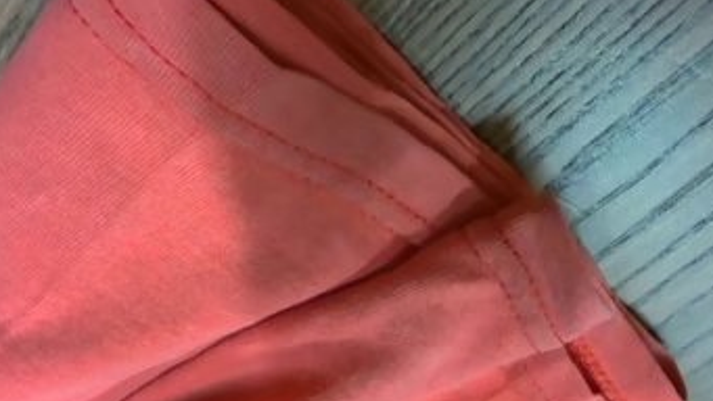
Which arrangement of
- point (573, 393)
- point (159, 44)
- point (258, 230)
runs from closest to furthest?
1. point (159, 44)
2. point (258, 230)
3. point (573, 393)

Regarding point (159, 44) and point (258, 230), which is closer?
point (159, 44)

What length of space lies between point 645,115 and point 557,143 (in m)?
0.018

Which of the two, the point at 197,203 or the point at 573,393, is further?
the point at 573,393

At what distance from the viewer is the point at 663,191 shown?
0.148 metres

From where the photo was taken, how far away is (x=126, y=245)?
0.146 metres

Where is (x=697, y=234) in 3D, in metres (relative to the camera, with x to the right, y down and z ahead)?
(0.080, 0.008, 0.154)

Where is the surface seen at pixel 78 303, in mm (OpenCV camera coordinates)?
(-62, 23, 153)

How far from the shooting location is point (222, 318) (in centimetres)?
15.4

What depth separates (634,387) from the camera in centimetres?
16.2

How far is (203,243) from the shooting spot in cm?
14.5

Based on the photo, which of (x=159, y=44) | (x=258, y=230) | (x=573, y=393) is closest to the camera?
(x=159, y=44)

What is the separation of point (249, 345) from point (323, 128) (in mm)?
58

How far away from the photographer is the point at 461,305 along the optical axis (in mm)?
146

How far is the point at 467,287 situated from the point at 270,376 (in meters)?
0.053

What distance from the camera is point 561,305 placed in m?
0.144

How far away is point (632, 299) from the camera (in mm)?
166

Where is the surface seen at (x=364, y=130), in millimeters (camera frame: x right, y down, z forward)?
(2, -13, 132)

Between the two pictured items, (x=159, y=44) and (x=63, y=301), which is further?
(x=63, y=301)

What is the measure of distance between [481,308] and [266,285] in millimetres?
48

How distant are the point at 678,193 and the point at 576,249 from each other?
28 millimetres

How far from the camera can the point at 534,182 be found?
14.8 cm

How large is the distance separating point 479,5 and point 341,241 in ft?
0.180
